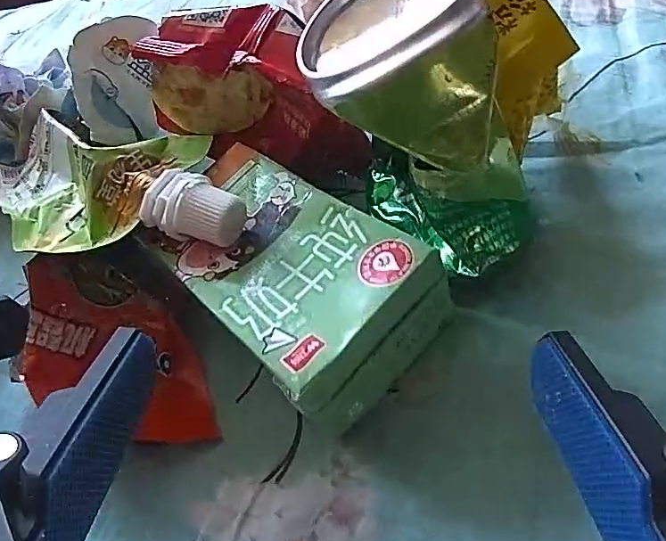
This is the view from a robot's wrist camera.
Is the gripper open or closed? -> The gripper is open, with its two jaws spread wide apart.
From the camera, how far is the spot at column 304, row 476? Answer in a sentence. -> I'd say 140 mm.
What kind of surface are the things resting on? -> They are resting on a pale green cloth with a faint floral pattern.
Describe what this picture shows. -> A gripper with blue jaw pads faces a pile of used packaging, including a green drink carton, a crushed can, a pouch with a white cap and several colourful wrappers.
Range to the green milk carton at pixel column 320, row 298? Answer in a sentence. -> The depth is 133 mm.
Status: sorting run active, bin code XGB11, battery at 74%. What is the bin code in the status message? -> The bin code is XGB11.
